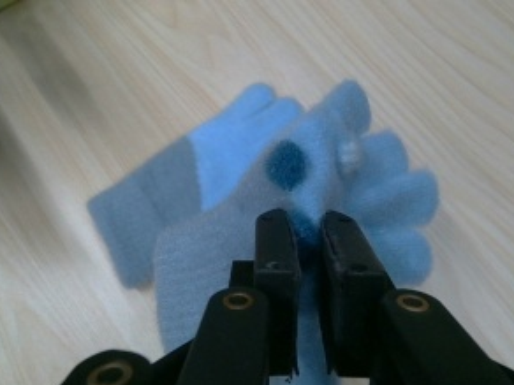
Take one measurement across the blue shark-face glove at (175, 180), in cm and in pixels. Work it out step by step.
Physical size ≈ 12.9 cm
Edges: (109, 251), (266, 84)
Size in the image = √((266 - 109)² + (251 - 84)²) = 229 px
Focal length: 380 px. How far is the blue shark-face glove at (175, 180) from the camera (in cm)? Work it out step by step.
Depth = focal length × physical size / size in the image = 380 × 12.9 / 229 = 21.4 cm
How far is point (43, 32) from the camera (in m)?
0.251
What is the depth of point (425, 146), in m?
0.219
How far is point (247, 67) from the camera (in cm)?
23.8
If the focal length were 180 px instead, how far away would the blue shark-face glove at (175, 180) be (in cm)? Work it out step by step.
Depth = focal length × physical size / size in the image = 180 × 12.9 / 229 = 10.1 cm
